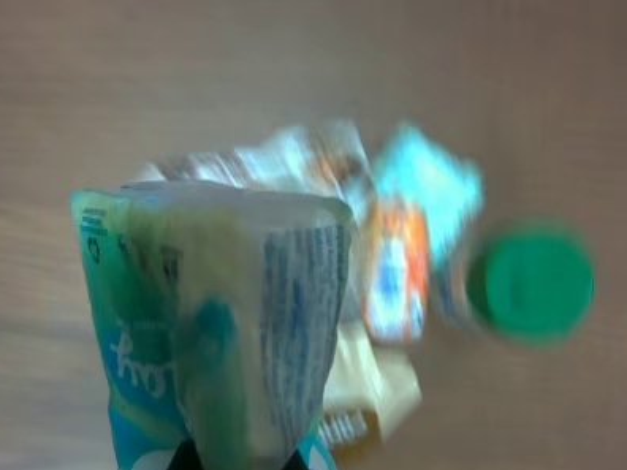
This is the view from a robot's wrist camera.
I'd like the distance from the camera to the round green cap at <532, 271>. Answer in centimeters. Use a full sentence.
From where the picture was taken, the round green cap at <532, 271> is about 27.7 cm away.
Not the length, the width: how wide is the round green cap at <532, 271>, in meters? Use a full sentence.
The real-world width of the round green cap at <532, 271> is close to 0.066 m.
